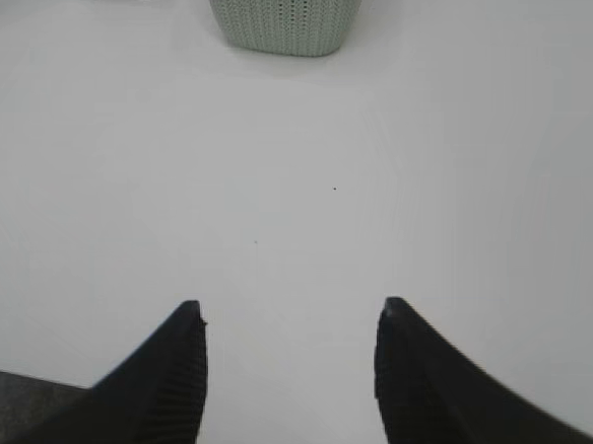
Input: From where the camera is, is the point at 97,104 the more distant one compared to the point at 515,236? (yes/no)
Output: Yes
Input: Which one's nearer, the point at 318,340 or the basket at 283,24?
Output: point at 318,340
Input: Work out how far the point at 209,221 is from the camera's viewpoint. Answer in inches. Just the number.
Output: 15.3
